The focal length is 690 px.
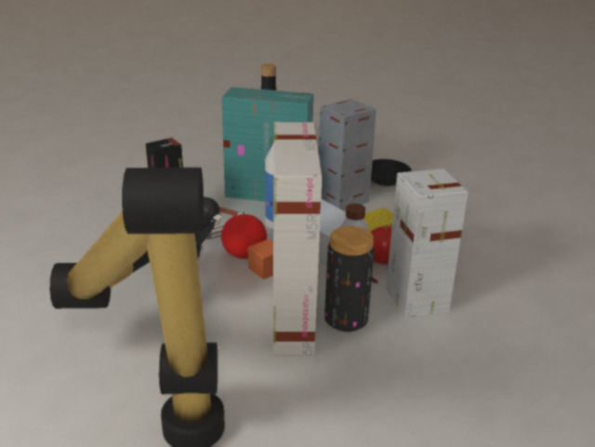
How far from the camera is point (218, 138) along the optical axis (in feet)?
5.37

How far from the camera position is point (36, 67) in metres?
2.10

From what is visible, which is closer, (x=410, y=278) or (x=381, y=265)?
(x=410, y=278)

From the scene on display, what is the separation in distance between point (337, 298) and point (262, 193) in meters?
0.43

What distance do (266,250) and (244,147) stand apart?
10.76 inches

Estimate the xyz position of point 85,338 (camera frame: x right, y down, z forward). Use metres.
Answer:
(-0.301, 0.164, 0.978)

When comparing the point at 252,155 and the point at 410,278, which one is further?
the point at 252,155

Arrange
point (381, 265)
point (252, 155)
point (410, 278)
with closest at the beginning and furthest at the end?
1. point (410, 278)
2. point (381, 265)
3. point (252, 155)

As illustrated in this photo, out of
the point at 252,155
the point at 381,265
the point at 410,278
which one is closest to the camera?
the point at 410,278

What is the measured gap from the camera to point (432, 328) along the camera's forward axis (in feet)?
3.34

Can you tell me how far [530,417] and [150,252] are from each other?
1.755 ft

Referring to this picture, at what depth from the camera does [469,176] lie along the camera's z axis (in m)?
1.48

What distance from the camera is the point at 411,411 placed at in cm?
87.0

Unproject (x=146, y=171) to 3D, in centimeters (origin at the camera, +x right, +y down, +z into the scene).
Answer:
(-12.5, -4.3, 57.0)

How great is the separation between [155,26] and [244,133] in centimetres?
146.8

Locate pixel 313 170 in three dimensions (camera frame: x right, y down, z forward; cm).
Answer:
(2.0, -6.4, 83.6)

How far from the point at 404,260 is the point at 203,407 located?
37.8cm

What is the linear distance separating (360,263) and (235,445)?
11.48 inches

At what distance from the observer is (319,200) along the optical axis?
0.84 m

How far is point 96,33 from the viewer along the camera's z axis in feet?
8.10

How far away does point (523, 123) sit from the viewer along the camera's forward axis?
176.1cm

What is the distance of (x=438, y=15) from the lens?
281.8 cm
